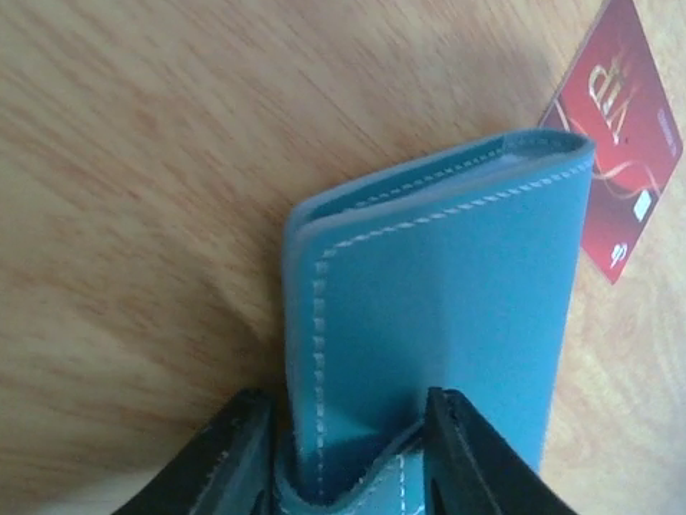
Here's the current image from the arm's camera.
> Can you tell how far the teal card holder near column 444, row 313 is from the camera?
3.6 in from the camera.
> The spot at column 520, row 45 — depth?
It's roughly 4.4 in from the lens.
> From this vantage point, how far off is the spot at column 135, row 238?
Maybe 2.9 in.
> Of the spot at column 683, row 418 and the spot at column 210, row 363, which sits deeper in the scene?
The spot at column 683, row 418 lies farther out.
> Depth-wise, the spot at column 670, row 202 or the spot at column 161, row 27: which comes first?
It looks like the spot at column 161, row 27 is nearer.
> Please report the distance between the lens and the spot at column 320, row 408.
The depth is 3.2 in.
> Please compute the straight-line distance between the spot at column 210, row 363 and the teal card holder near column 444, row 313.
1.5 in
